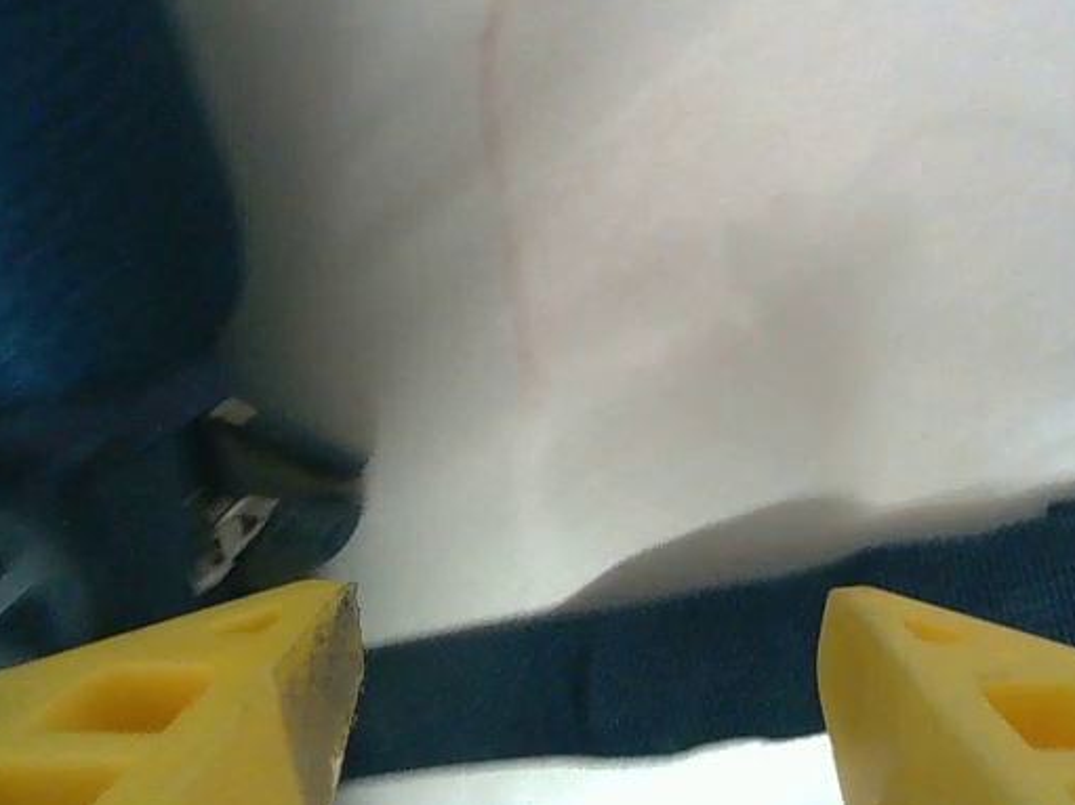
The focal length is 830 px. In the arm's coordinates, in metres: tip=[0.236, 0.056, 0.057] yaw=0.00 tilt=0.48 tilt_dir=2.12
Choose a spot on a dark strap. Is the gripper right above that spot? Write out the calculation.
Dark strap: at (796, 635)
Spot straight below the gripper: (664, 517)
Gap right in the picture ≈ 0.022 m
Gap up in the picture ≈ -0.017 m
Picture right, in the arm's axes = (cos(yaw), sin(yaw)) = (cos(0.00), sin(0.00)) = (1.000, 0.000)
Picture up, in the arm's axes = (-sin(yaw), cos(yaw)) = (0.000, 1.000)
Move = gap right × picture right + gap up × picture up = 0.022 × (1.000, 0.000) + (-0.017) × (0.000, 1.000) = (0.022, -0.017) m
Target = tip + move = (0.236, 0.056) + (0.022, -0.017) = (0.258, 0.039) m
Length of the move = √(0.022² + (-0.017)²) = 0.028 m
Lined up (within 0.02 m)? 0.028 ≥ 0.02, so no
